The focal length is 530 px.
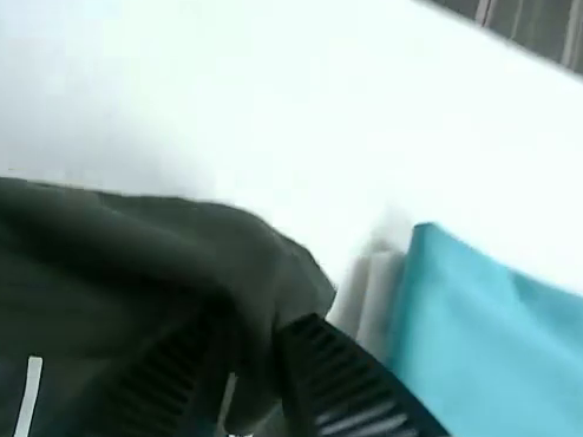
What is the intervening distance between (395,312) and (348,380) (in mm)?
134

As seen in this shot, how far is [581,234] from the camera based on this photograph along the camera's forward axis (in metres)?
0.29

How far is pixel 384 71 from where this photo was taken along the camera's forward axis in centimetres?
28.5

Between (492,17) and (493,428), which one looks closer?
(493,428)

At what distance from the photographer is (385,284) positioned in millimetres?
246

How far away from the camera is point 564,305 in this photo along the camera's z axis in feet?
0.80

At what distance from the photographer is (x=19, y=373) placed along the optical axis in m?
0.20

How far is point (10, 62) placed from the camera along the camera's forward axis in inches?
9.53

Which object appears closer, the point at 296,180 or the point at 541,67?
the point at 296,180

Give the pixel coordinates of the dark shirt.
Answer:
(131, 262)

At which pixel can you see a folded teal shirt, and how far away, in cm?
(509, 345), 22.4 cm

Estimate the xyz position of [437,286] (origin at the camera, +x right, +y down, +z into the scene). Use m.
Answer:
(0.062, 0.029, 0.229)

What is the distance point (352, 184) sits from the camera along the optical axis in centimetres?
26.3

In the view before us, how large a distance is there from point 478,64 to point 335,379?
9.86 inches

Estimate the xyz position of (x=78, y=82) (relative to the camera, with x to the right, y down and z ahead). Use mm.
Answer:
(-98, -63, 246)

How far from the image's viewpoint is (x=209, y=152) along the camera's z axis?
25.1 centimetres

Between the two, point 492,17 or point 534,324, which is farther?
point 492,17

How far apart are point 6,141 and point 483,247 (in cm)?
23.1

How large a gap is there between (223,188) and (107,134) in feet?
0.19
